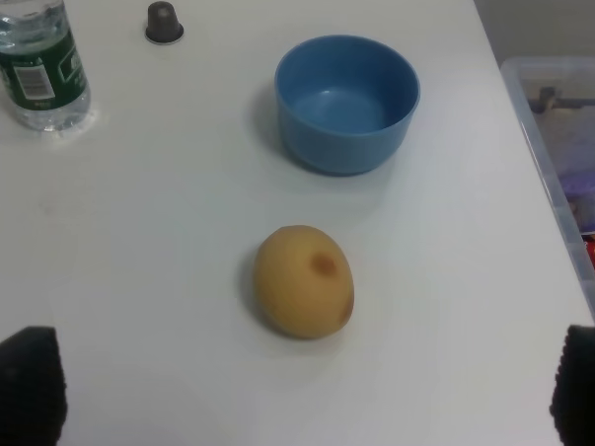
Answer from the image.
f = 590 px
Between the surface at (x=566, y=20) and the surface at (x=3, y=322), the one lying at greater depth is the surface at (x=566, y=20).
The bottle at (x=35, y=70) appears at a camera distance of 43.1 cm.
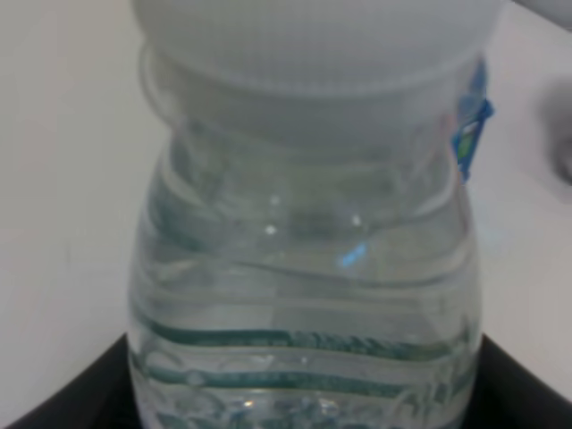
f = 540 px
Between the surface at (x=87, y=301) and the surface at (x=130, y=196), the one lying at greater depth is the surface at (x=130, y=196).
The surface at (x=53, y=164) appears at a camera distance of 33.2 cm.
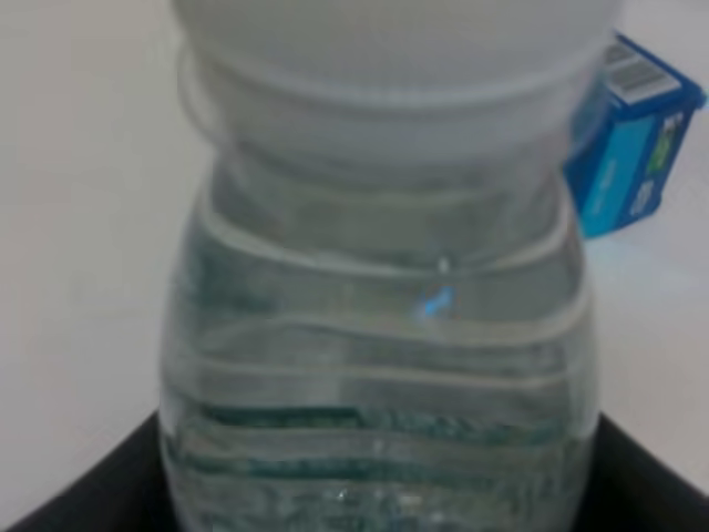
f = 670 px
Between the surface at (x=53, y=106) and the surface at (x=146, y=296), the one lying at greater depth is the surface at (x=53, y=106).
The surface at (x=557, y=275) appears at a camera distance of 24.5 cm.
